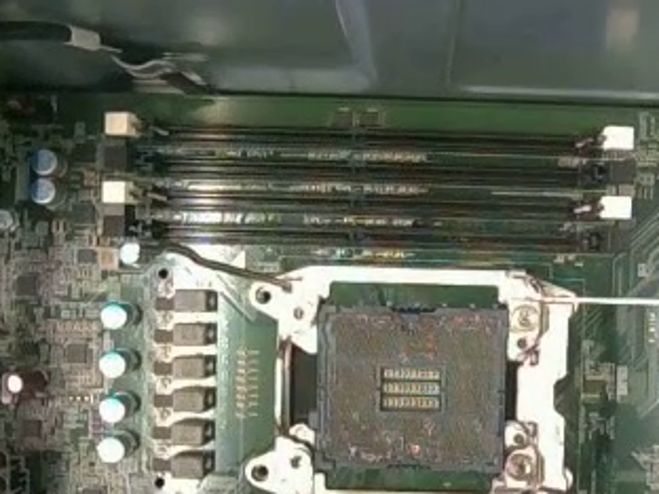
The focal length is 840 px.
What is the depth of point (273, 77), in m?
0.259
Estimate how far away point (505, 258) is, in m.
0.266
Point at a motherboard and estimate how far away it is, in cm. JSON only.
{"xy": [256, 326], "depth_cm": 26.6}
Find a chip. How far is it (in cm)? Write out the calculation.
Pixel: (410, 387)
Opposite edges: (317, 387), (503, 391)
Size in pixels = √((503 − 317)² + (391 − 387)²) = 186 px
Physical size ≈ 5.9 cm
Distance from the camera = focal length × physical size ÷ size in pixels = 840 × 5.9 ÷ 186 = 26.6 cm
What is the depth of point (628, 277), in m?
0.268
